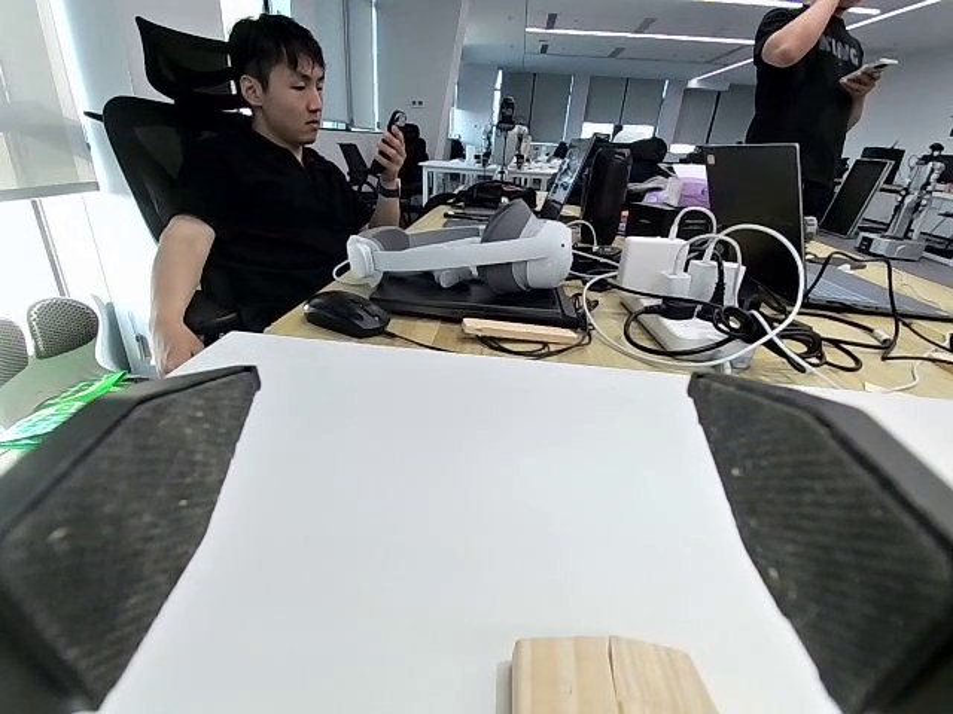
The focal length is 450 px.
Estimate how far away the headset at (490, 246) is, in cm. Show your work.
Real span ≈ 28.1 cm
Endpoints: (347, 246), (571, 246)
Span in pixels = 571 - 347 = 224 px
Distance = focal length * real span / span in pixels = 450 * 28.1 / 224 = 56.5 cm
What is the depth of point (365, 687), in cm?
18.4
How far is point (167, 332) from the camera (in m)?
0.779
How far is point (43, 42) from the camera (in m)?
1.044
